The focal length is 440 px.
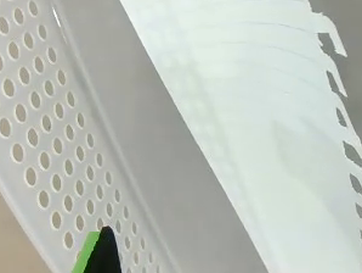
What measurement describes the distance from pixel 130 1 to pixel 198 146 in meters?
0.080

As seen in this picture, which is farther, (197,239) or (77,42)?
(197,239)

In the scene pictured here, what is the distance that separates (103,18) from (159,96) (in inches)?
1.82

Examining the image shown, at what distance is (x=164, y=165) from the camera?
0.776ft

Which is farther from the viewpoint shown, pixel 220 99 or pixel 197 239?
pixel 197 239

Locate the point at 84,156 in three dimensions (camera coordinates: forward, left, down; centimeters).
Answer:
(22.0, 4.9, 1.0)

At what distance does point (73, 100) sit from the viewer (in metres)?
0.218

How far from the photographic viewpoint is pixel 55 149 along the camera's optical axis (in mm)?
200

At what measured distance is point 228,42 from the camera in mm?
186

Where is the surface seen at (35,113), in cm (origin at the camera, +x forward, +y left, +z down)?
(19.1, 6.5, -0.9)

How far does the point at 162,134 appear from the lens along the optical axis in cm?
22.6

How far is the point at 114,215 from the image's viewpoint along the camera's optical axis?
23.5 centimetres

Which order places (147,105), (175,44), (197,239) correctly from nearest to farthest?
(175,44), (147,105), (197,239)

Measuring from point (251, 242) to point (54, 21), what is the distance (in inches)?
6.36

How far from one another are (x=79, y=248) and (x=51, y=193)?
3.1 centimetres

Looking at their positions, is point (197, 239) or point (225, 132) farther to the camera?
point (197, 239)

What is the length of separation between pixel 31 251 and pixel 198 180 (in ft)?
0.513

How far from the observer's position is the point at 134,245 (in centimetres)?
24.7

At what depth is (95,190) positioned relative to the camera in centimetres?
22.3

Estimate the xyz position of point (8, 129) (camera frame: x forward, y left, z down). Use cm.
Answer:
(17.4, 7.2, -0.2)

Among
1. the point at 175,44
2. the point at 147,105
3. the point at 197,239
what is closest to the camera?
the point at 175,44

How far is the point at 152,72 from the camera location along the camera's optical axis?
20.9 centimetres

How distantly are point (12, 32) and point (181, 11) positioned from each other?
7.5cm
